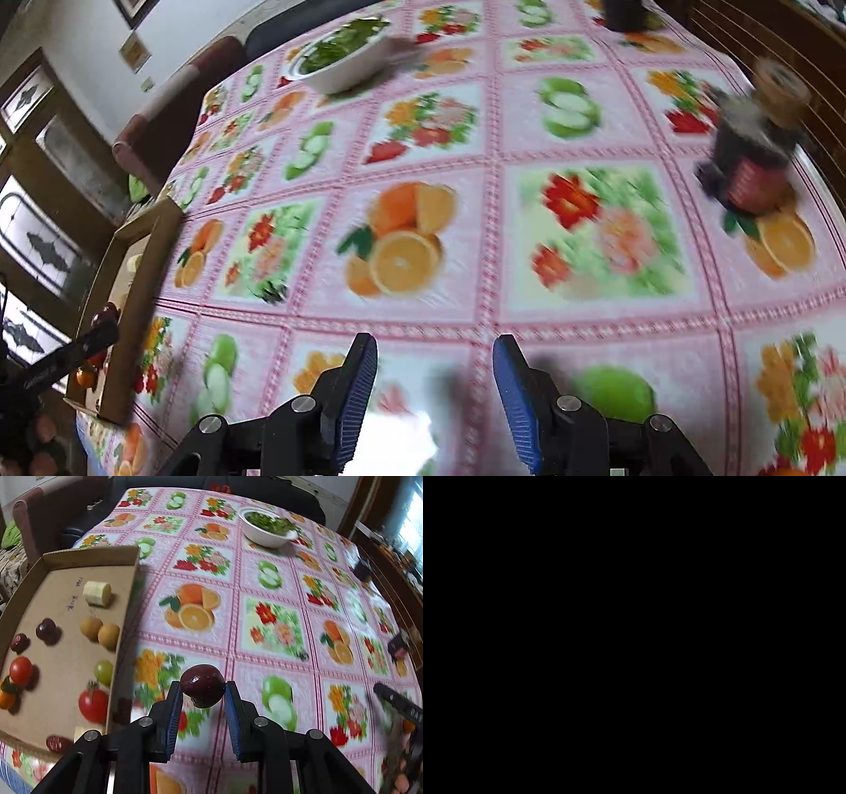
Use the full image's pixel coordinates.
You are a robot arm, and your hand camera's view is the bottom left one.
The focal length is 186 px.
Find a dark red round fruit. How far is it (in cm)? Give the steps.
Position in the image: (202, 692)
Endpoints: (188, 696), (221, 673)
Apparent size = √((221 - 188)² + (696 - 673)²) = 40 px
True size ≈ 2.6 cm
Depth = focal length × true size / apparent size = 186 × 2.6 / 40 = 12.1 cm
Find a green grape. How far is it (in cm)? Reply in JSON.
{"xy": [104, 672], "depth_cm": 16.0}
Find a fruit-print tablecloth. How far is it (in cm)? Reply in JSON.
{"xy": [272, 628], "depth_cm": 24.6}
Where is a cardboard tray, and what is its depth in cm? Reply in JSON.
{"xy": [62, 562], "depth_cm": 24.2}
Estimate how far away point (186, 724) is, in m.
0.165
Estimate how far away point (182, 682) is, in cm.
11.5
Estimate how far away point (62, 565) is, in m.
0.247
